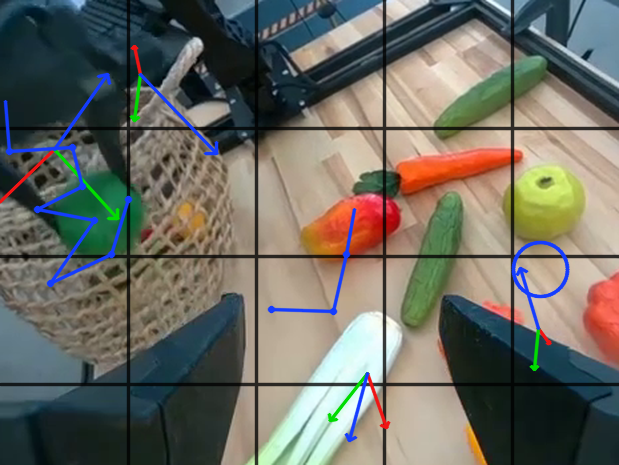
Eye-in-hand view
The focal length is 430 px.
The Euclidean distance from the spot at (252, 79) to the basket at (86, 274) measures 40 centimeters.
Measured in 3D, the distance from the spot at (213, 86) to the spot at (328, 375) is 65 centimeters.
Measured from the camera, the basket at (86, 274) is 44 centimeters away.
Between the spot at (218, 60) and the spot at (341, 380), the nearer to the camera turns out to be the spot at (341, 380).
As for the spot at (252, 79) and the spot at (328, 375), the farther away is the spot at (252, 79).
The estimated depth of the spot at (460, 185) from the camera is 52 centimeters.
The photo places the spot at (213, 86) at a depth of 86 centimeters.
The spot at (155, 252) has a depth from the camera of 46 centimeters.
